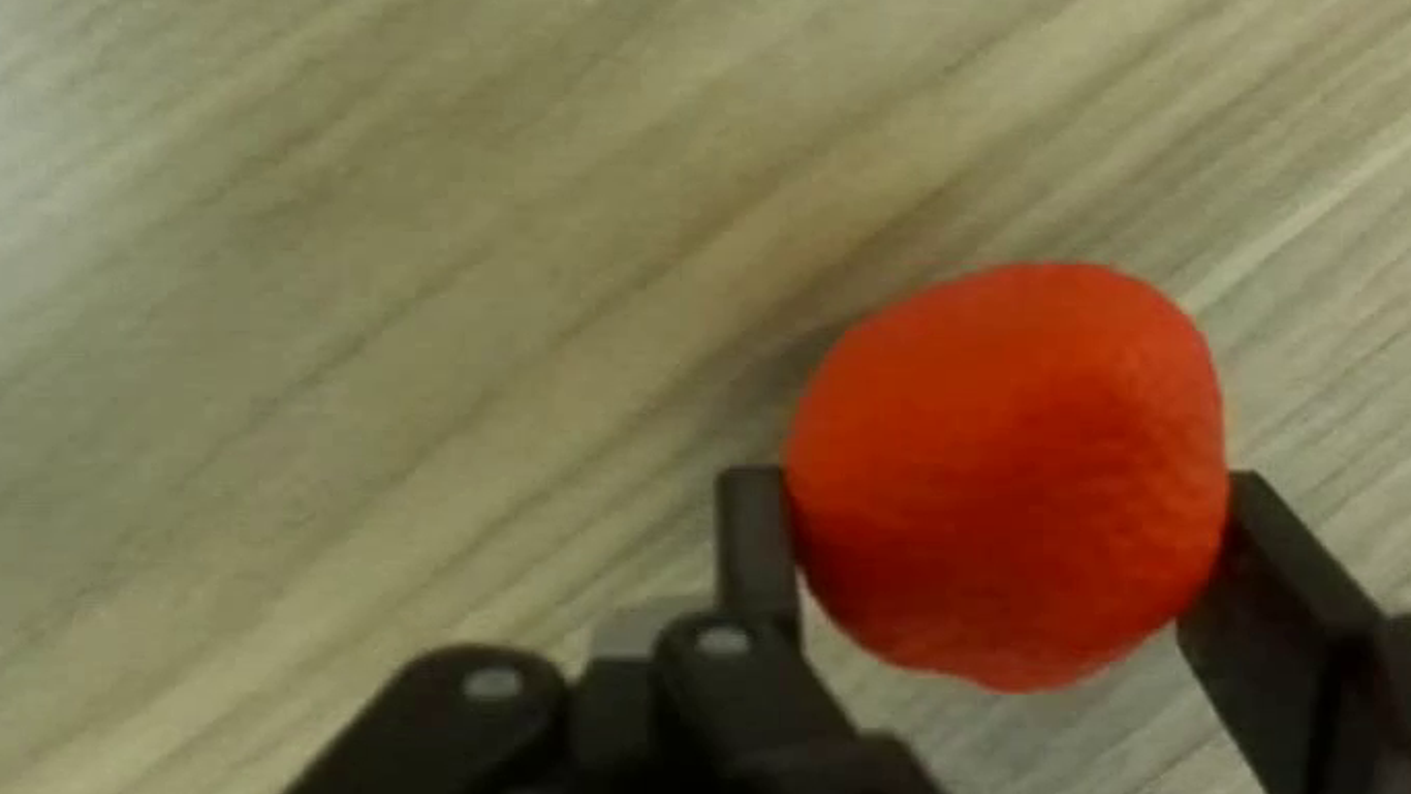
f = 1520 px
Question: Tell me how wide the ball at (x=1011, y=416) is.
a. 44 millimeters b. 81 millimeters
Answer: a.

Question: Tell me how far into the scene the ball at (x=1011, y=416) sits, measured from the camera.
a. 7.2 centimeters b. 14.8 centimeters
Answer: b.

